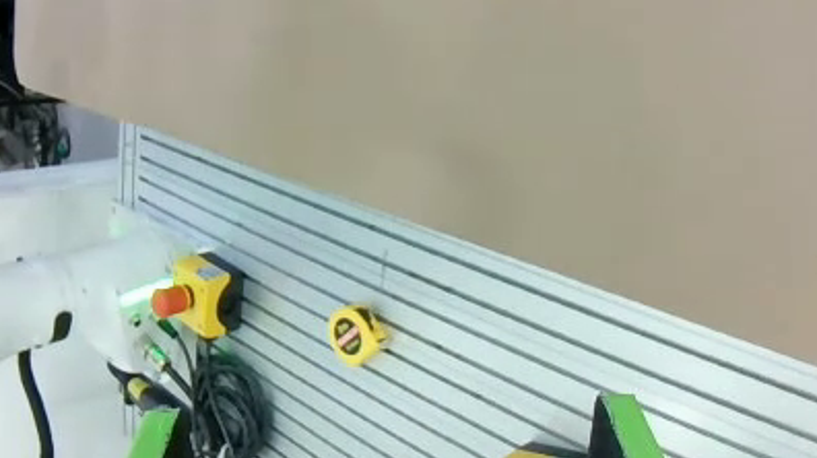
<question>What does the tape measure measure across?</question>
<answer>To grasp the tape measure, the gripper must open about 6.1 cm.</answer>
<question>depth of the tape measure</question>
<answer>The tape measure appears at a camera distance of 74.6 cm.</answer>
